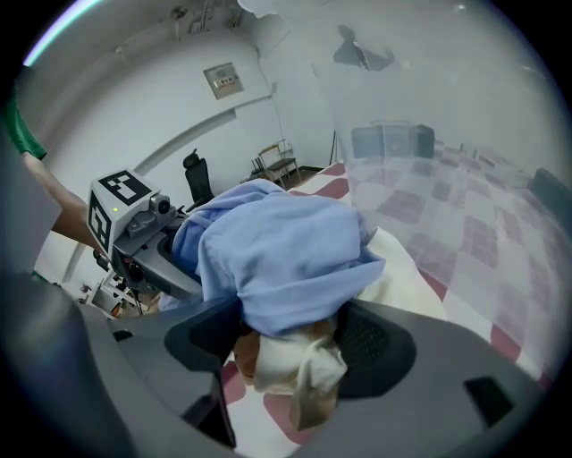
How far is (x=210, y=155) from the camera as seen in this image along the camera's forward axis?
1.759 metres

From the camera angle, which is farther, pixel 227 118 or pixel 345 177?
pixel 227 118

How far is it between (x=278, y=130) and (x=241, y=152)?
75.1 cm

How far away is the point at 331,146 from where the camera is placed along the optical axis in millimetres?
1634

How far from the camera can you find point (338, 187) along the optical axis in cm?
27.9

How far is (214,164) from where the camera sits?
185.2 cm

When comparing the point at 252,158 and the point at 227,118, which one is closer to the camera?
the point at 227,118

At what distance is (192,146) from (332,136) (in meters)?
1.984

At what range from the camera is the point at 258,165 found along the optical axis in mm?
2183

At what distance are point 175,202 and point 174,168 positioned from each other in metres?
0.535

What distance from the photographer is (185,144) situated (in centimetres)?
149.7

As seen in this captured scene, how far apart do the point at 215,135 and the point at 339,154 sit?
183.0 centimetres

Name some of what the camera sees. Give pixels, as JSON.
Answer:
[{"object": "blue garment", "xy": [277, 250]}]

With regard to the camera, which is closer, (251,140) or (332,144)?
(332,144)

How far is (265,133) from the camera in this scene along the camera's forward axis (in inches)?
77.14

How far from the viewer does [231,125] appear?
1677 millimetres

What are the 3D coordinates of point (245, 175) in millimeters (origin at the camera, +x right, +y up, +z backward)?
(-695, 980, -2188)

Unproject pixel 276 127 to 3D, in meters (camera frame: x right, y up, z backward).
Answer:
(-0.152, 1.791, -1.965)
